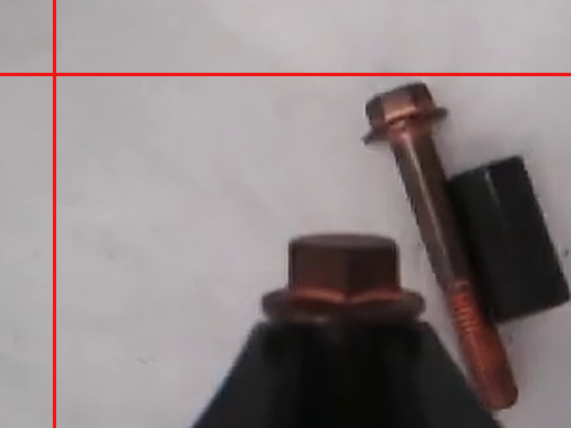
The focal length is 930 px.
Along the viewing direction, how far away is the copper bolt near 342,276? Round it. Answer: 0.11 meters
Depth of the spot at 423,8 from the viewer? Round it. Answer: 0.22 meters
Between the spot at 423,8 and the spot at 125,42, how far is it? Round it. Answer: 0.07 meters
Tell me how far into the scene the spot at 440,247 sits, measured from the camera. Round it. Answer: 0.21 meters
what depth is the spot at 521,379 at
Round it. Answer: 0.22 meters
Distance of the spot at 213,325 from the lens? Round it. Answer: 0.22 meters
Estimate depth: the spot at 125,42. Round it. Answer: 0.22 meters
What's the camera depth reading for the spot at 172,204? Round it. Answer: 0.22 meters
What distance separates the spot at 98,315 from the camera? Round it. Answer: 0.22 meters
